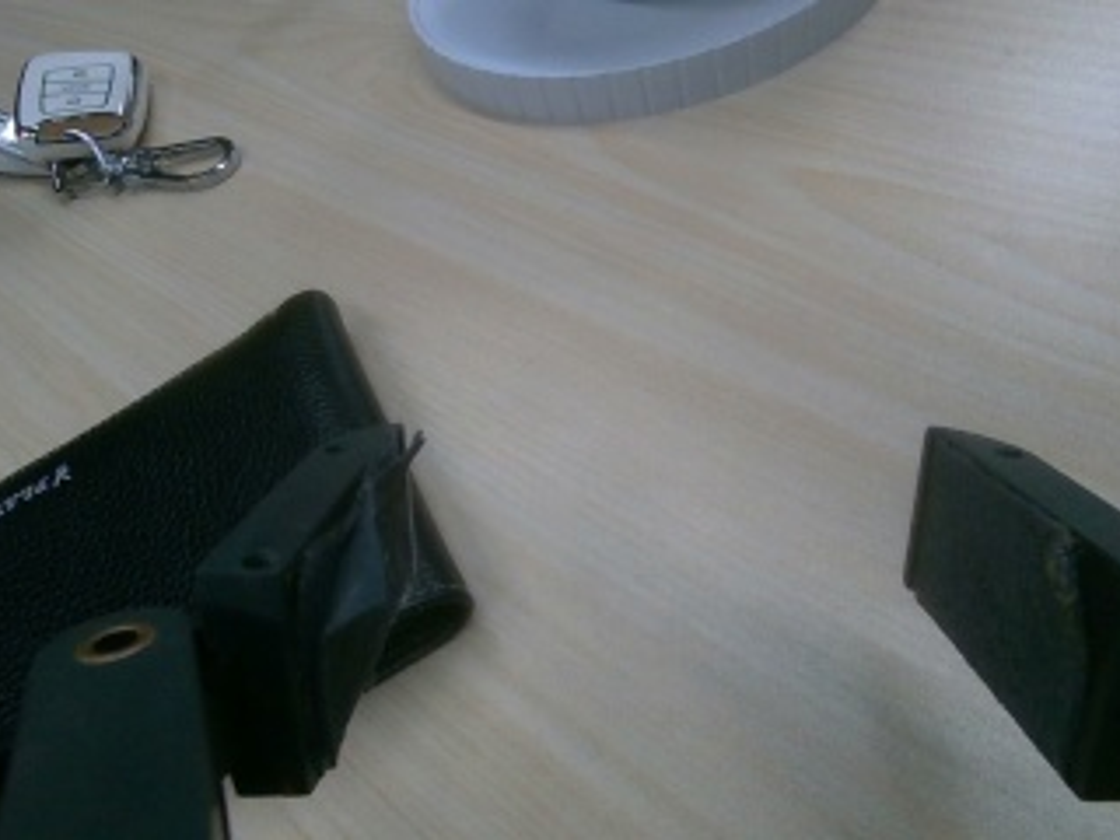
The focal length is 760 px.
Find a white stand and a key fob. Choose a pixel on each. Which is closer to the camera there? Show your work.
White stand: at (537, 61), depth ≈ 22.9 cm
Key fob: at (82, 89), depth ≈ 27.4 cm
Compare the depths: 22.9 < 27.4
Closer: white stand
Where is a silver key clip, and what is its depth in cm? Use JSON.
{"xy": [166, 166], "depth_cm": 26.7}
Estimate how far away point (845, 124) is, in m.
0.201
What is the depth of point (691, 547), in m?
0.146
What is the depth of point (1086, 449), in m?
0.139
